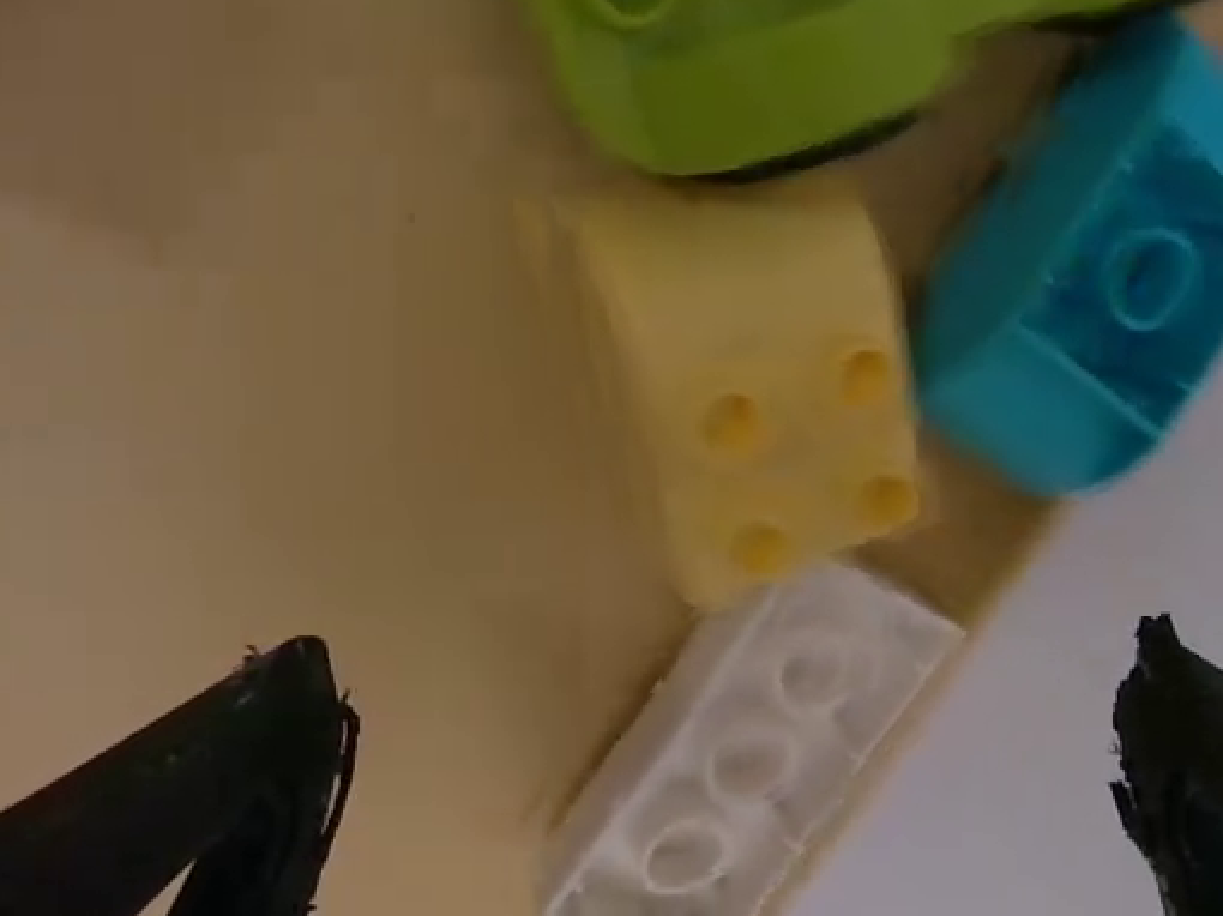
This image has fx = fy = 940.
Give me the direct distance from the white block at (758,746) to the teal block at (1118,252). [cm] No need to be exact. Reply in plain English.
The distance of the white block at (758,746) from the teal block at (1118,252) is about 8cm.

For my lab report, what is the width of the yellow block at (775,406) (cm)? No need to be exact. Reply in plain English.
The span of the yellow block at (775,406) from edge to edge is 3cm.

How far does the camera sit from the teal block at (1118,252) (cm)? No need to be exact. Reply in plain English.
From the viewpoint of this photo, the teal block at (1118,252) is 11cm away.

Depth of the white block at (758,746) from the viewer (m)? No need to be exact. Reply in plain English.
The white block at (758,746) sits 0.13m from the camera.

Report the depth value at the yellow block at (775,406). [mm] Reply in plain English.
The z-distance from the camera to the yellow block at (775,406) is 105mm.

